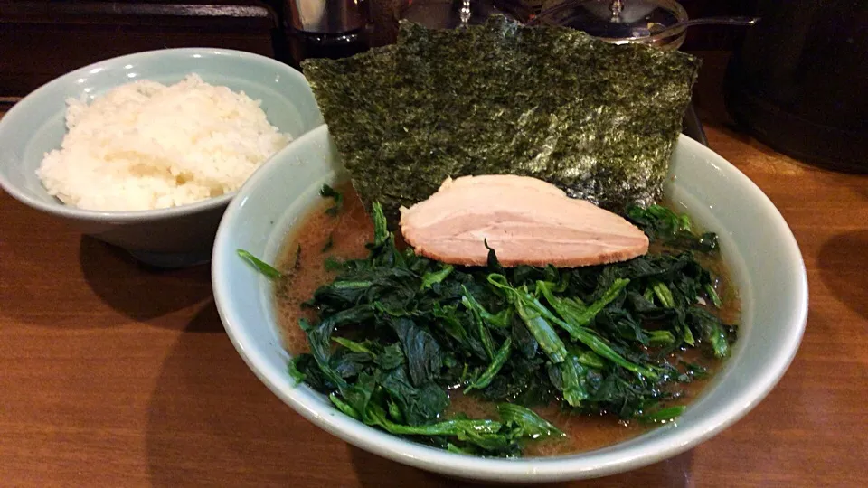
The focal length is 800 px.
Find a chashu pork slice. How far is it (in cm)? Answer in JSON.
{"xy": [516, 226], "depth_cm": 31.7}
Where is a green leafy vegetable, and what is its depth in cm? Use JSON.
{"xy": [504, 343], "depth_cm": 27.5}
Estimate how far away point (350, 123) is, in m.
0.334
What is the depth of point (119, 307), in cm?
34.1
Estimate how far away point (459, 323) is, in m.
0.277
